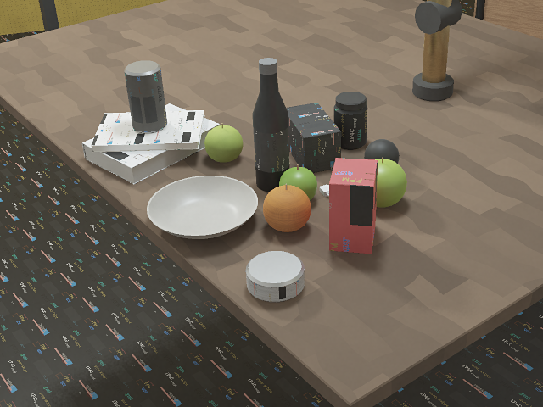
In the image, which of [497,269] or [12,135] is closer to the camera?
[497,269]

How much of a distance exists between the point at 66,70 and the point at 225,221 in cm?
78.6

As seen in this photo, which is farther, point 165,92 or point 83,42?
point 83,42

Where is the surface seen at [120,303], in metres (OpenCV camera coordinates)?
(-0.482, 0.320, 2.534)

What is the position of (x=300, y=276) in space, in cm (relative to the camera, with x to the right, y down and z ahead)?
(4.2, 10.4, 113.3)

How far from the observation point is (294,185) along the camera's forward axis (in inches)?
51.74

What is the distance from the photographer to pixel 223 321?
2.442 metres

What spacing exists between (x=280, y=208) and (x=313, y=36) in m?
0.883

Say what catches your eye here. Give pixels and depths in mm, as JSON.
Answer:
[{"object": "bowl", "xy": [202, 206], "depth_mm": 1350}, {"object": "box", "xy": [352, 205], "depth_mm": 1182}]

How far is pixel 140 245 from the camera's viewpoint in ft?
9.192

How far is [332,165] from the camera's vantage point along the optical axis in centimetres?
144.0

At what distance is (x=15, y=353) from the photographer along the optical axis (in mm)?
2361

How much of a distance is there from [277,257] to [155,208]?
259 millimetres

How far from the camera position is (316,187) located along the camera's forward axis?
1338mm

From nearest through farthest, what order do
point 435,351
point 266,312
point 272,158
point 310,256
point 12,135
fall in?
point 435,351, point 266,312, point 310,256, point 272,158, point 12,135

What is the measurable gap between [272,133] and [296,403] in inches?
41.56

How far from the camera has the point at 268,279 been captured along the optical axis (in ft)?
3.690

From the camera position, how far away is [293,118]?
145.8 centimetres
